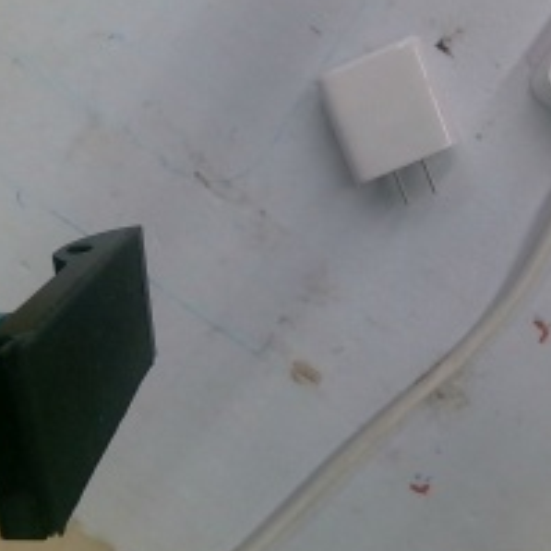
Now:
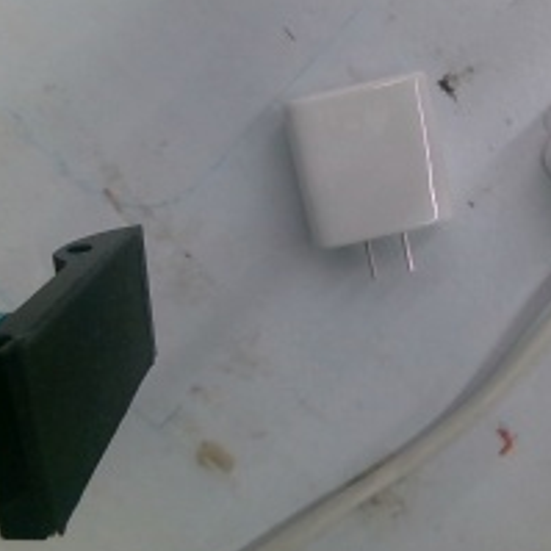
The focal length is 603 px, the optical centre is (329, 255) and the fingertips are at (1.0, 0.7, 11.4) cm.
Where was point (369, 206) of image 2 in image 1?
[392, 144]
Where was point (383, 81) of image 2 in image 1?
[388, 48]
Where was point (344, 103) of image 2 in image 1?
[361, 70]
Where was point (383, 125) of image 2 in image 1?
[393, 82]
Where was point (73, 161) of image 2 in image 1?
[169, 155]
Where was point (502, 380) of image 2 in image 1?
[528, 276]
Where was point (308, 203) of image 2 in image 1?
[346, 153]
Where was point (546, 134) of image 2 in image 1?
[531, 70]
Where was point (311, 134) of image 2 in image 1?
[339, 99]
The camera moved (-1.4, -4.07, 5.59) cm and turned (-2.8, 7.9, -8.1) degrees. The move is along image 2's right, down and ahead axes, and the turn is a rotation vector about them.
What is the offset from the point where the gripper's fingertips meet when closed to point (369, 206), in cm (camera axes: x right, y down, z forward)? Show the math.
In image 1: (392, 144)
Lens distortion: small
Corrected for the turn = (392, 144) rotated by (2.8, -7.9, 8.1) degrees = (326, 118)
Parallax in y = 118 − 206 = -88 px
Pixels from centre = 118 − 255 = -137 px
Depth = (focal length × move down − pixels from centre × move ahead) / parallax = (603 × (-4.07) − (-137) × 5.59) / (-88) = (-2454.21 − (-765.83)) / (-88) = -1688.38 / (-88) = 19.2 cm
Right of the camera = (x − centre x) × depth / focal length = (369 − 329) × 19.2 / 603 = 1.3 cm
Down from the camera = (y − centre y) × depth / focal length = (206 − 255) × 19.2 / 603 = -1.6 cm
From the fingertips = (right, down, depth) − fingertips = (1.3, -1.6, 19.2) − (1.0, 0.7, 11.4) = (0.3, -2.3, 7.8) cm
Would closing now pinch that exact spot? no
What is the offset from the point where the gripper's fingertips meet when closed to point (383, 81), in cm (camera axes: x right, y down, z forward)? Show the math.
In image 1: (388, 48)
Lens distortion: small
Corrected for the turn = (388, 48) rotated by (2.8, -7.9, 8.1) degrees = (336, 21)
Parallax in y = 21 − 81 = -60 px
Pixels from centre = 21 − 255 = -234 px
Depth = (focal length × move down − pixels from centre × move ahead) / parallax = (603 × (-4.07) − (-234) × 5.59) / (-60) = (-2454.21 − (-1308.06)) / (-60) = -1146.15 / (-60) = 19.1 cm
Right of the camera = (x − centre x) × depth / focal length = (383 − 329) × 19.1 / 603 = 1.7 cm
Down from the camera = (y − centre y) × depth / focal length = (81 − 255) × 19.1 / 603 = -5.5 cm
From the fingertips = (right, down, depth) − fingertips = (1.7, -5.5, 19.1) − (1.0, 0.7, 11.4) = (0.7, -6.2, 7.7) cm
Would closing now pinch that exact spot? no
